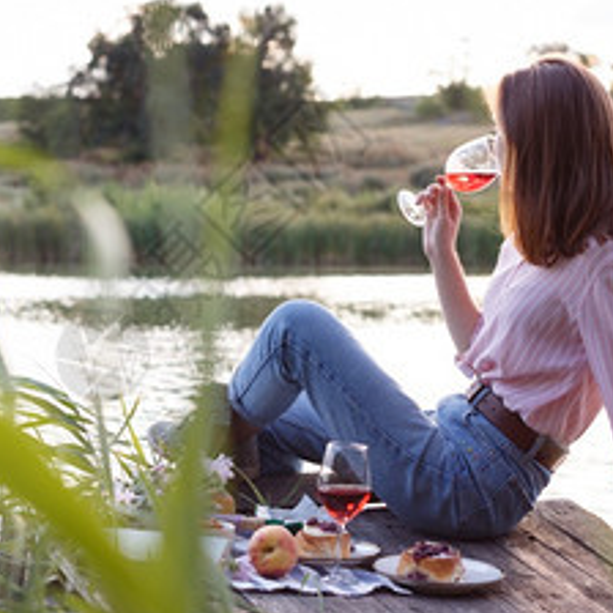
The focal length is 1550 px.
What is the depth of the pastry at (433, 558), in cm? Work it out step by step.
Edges: (399, 556), (462, 564)
Real span ≈ 10.7 cm
Span in the image = √((462 − 399)² + (564 − 556)²) = 64 px
Depth = focal length × real span ÷ span in the image = 1550 × 10.7 ÷ 64 = 259.1 cm
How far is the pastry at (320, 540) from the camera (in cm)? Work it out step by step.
Edges: (297, 540), (351, 540)
Real span ≈ 9.8 cm
Span in the image = 351 − 297 = 54 px
Depth = focal length × real span ÷ span in the image = 1550 × 9.8 ÷ 54 = 281.3 cm
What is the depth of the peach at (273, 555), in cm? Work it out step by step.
Edges: (272, 524), (273, 579)
Real span ≈ 9.3 cm
Span in the image = √((273 − 272)² + (579 − 524)²) = 55 px
Depth = focal length × real span ÷ span in the image = 1550 × 9.3 ÷ 55 = 262.1 cm
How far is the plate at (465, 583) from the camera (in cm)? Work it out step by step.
Edges: (373, 570), (504, 575)
Real span ≈ 22.2 cm
Span in the image = √((504 − 373)² + (575 − 570)²) = 131 px
Depth = focal length × real span ÷ span in the image = 1550 × 22.2 ÷ 131 = 262.7 cm
